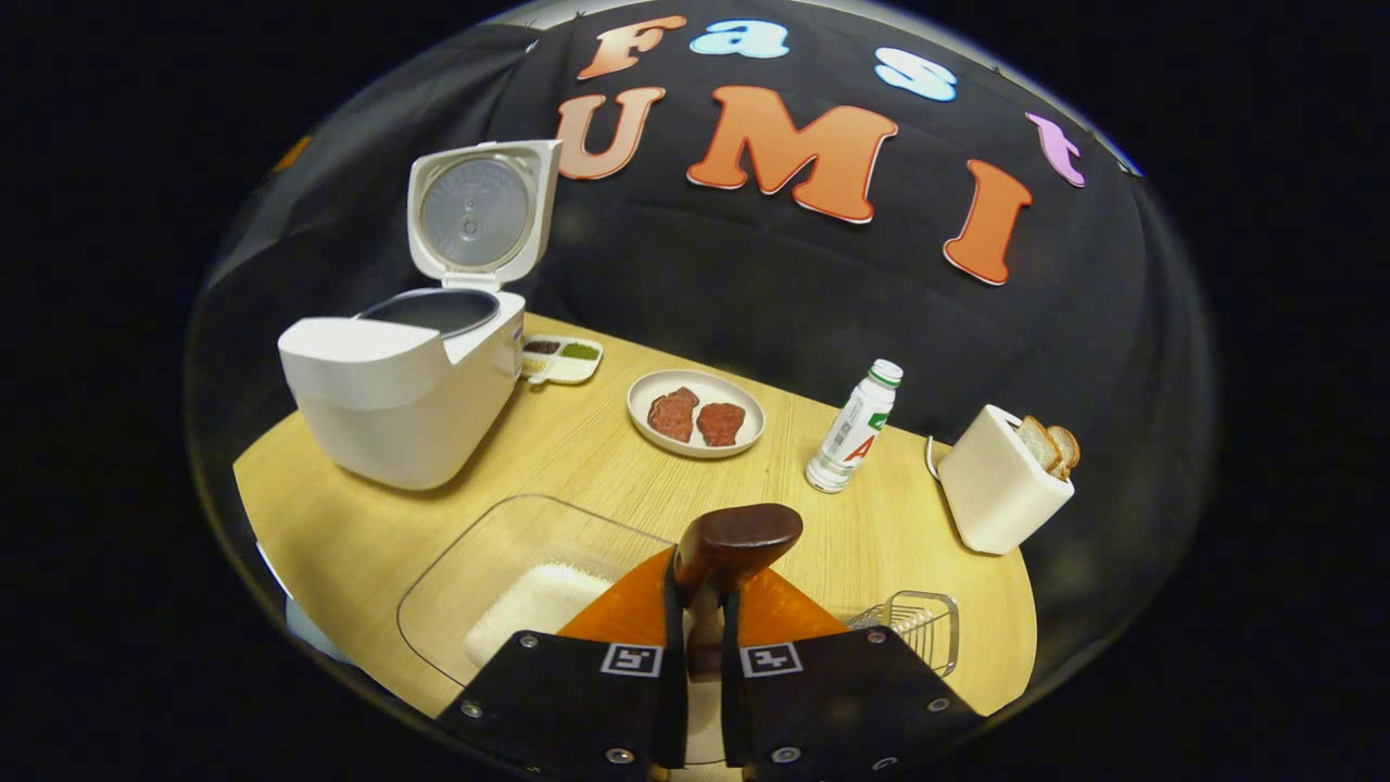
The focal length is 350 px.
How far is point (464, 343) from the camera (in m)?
0.269
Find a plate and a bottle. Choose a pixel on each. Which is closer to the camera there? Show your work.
Plate: at (664, 381), depth ~ 55.3 cm
Bottle: at (856, 427), depth ~ 36.4 cm
Depths: 36.4 < 55.3
Closer to the camera: bottle
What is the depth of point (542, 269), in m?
0.749
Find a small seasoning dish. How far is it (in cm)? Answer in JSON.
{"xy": [561, 360], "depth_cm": 55.6}
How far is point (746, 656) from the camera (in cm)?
6.0
